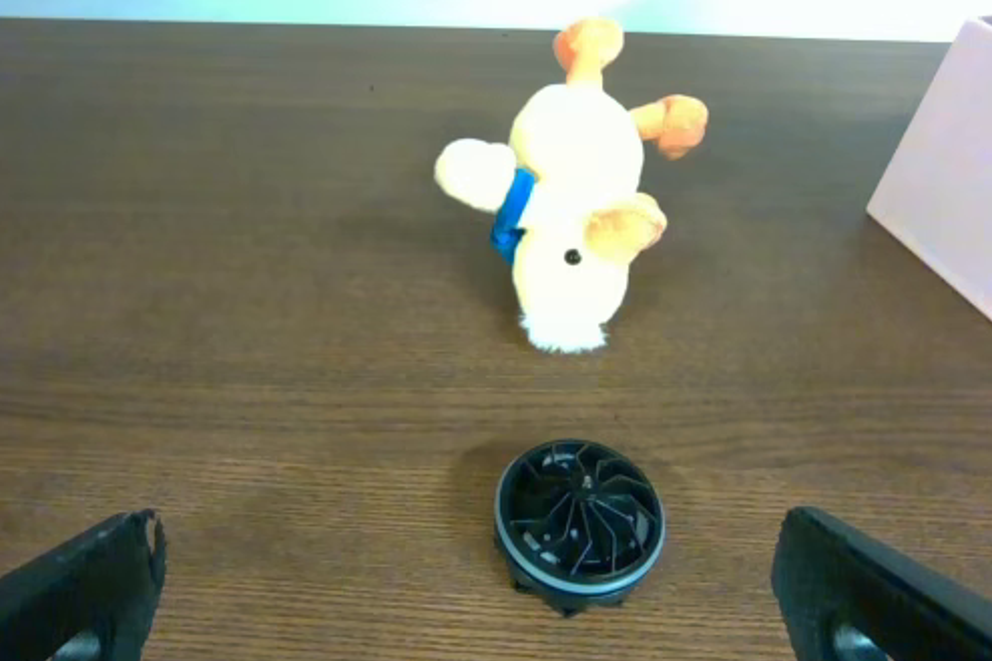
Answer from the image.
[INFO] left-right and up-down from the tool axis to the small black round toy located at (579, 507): Right 1.3 inches, down 2.6 inches.
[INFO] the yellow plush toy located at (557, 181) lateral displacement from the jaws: Right 1.4 inches.
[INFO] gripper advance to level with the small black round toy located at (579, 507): 3.2 inches.
